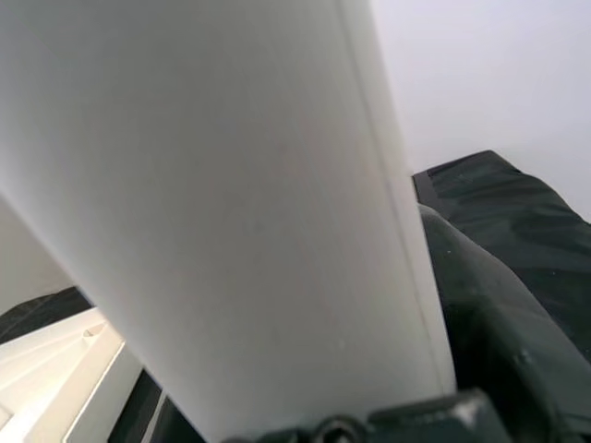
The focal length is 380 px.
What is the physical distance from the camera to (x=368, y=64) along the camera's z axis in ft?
0.161

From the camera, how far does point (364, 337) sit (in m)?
0.060

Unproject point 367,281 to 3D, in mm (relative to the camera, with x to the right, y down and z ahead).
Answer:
(11, 10, 57)

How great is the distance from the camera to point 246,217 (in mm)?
50

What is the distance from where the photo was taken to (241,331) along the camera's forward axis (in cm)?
5.7

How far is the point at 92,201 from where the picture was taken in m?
0.049

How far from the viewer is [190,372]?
0.062 m

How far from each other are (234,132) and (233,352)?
35mm

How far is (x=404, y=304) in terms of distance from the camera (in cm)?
6.1

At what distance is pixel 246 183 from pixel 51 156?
0.080ft

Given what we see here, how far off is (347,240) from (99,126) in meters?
0.035

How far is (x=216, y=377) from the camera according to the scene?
62 millimetres

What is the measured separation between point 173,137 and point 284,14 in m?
0.020

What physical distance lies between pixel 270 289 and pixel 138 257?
0.019 m

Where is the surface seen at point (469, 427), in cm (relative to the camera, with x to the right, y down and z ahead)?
(2.5, 3.0, 5.4)

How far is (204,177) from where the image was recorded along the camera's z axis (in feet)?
0.156

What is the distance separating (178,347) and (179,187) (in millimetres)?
27

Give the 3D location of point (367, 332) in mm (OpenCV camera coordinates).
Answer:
(11, 19, 60)
